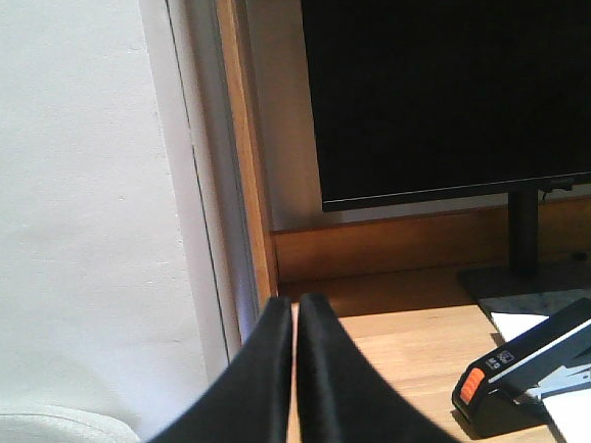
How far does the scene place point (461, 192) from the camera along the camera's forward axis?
56.7 centimetres

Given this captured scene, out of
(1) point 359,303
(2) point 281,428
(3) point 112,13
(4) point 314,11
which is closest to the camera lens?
(2) point 281,428

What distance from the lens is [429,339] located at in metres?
0.585

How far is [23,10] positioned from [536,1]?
19.55 inches

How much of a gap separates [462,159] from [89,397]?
49.5 centimetres

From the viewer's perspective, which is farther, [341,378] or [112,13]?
[112,13]

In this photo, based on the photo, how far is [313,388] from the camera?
8.5 centimetres

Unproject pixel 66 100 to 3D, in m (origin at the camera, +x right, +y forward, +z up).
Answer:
(-0.216, 0.475, 0.115)

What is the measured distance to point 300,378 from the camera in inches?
4.08

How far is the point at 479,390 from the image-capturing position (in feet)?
1.401

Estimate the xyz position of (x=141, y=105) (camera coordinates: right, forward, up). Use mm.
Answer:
(-146, 477, 110)

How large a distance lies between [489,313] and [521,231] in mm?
135

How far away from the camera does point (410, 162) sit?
22.04 inches

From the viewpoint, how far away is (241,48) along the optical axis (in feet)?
1.725

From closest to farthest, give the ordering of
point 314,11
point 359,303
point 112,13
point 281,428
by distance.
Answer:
1. point 281,428
2. point 112,13
3. point 314,11
4. point 359,303

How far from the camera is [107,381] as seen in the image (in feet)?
1.872

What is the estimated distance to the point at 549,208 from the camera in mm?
747

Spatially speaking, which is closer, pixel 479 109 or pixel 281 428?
pixel 281 428

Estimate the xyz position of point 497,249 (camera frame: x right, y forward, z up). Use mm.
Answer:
(304, 766, -42)

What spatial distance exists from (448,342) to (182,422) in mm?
549

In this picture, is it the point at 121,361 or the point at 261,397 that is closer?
the point at 261,397

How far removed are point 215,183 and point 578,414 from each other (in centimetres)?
47.8

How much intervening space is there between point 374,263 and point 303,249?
0.112 m
